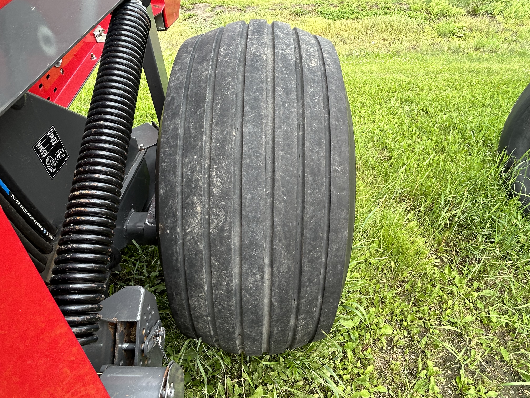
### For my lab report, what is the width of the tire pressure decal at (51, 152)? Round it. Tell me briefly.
Around 3 inches, I'd say.

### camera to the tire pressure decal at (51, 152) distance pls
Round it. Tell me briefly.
The depth is 40 inches.

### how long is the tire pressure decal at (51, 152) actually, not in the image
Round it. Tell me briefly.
4 inches or so.

